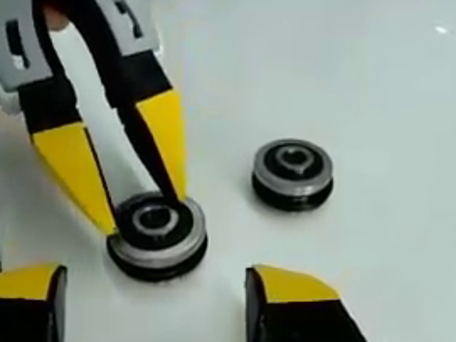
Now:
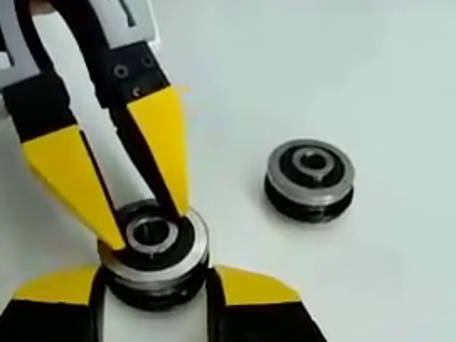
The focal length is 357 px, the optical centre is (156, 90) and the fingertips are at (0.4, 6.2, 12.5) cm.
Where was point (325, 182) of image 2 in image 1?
[306, 175]
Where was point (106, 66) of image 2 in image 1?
[117, 71]
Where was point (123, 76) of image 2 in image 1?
[132, 80]
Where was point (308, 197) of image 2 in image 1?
[291, 189]
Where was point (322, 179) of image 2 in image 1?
[303, 172]
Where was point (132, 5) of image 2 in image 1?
[139, 19]
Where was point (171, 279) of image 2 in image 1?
[174, 257]
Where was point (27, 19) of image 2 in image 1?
[43, 27]
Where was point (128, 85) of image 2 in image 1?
[136, 87]
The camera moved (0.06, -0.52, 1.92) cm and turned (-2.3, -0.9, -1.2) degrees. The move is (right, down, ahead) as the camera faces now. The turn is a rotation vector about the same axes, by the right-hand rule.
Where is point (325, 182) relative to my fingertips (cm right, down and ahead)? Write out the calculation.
Same point in image 1: (306, 175)
Lens distortion: too large to triangulate
Depth ≈ 13.9 cm
Right of the camera ≈ 7.4 cm
Down from the camera ≈ 4.0 cm
Offset = (right, down, depth) - fingertips = (7.4, 4.0, 13.9) - (0.4, 6.2, 12.5) = (7.0, -2.2, 1.4) cm
Is that point where the fingertips would close? no
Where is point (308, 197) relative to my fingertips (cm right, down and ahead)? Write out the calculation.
Same point in image 1: (291, 189)
Lens distortion: too large to triangulate
Depth ≈ 13.4 cm
Right of the camera ≈ 6.3 cm
Down from the camera ≈ 4.5 cm
Offset = (right, down, depth) - fingertips = (6.3, 4.5, 13.4) - (0.4, 6.2, 12.5) = (5.9, -1.7, 0.9) cm
Is that point where the fingertips would close? no
